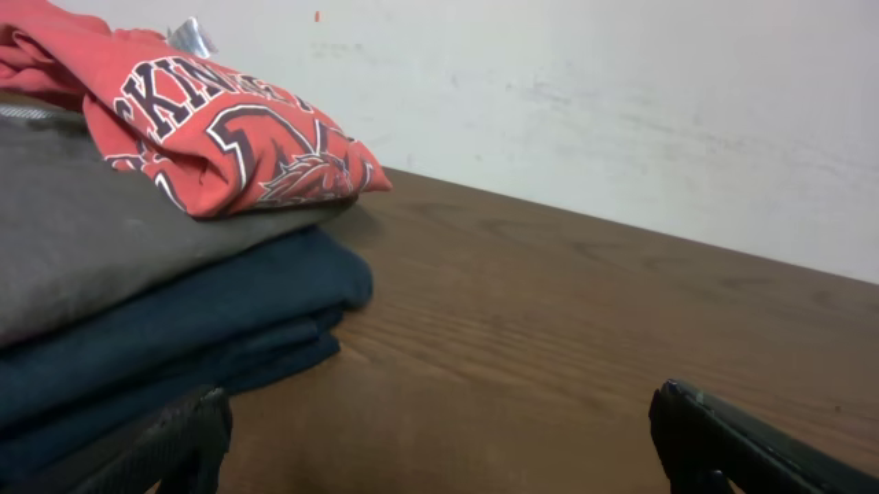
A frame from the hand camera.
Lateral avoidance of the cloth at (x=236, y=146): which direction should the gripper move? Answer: Right
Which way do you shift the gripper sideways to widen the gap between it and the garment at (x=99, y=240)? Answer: Right
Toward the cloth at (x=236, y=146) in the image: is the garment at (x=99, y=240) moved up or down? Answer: Up
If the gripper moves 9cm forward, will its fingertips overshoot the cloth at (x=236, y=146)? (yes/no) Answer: No
